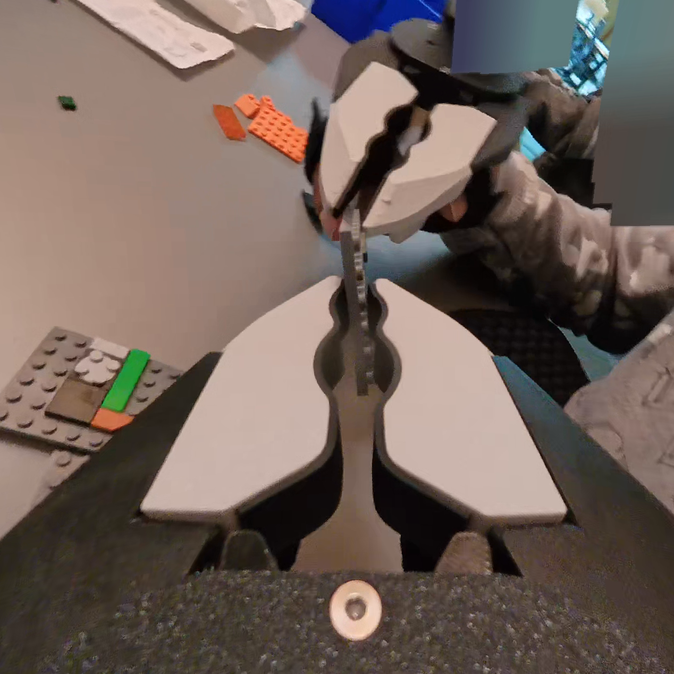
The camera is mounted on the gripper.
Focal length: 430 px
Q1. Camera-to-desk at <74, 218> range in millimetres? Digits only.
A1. 228

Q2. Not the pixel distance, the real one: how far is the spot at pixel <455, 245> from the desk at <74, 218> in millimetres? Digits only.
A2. 272

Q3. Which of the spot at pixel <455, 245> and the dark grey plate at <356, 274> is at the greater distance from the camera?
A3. spot at pixel <455, 245>

